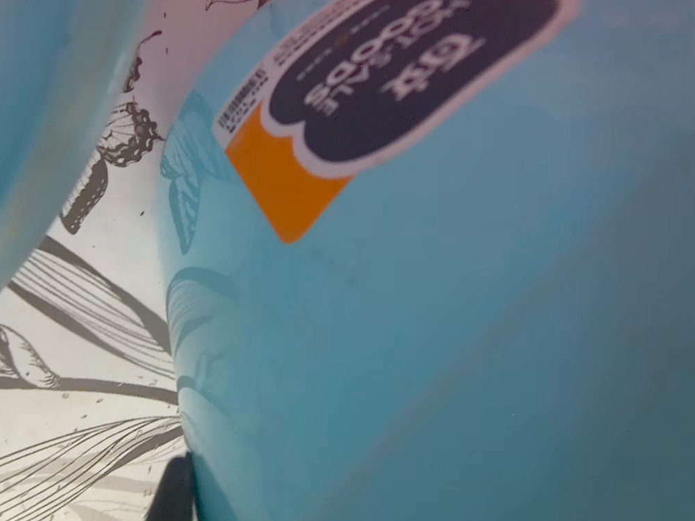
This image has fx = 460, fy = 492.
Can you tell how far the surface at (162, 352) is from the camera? 0.217 metres
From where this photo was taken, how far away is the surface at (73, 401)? 0.192 metres
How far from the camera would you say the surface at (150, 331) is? 0.212 metres
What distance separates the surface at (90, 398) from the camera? 0.197 metres
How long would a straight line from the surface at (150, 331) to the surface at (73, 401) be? 0.045 metres
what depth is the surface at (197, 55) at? 0.207 metres
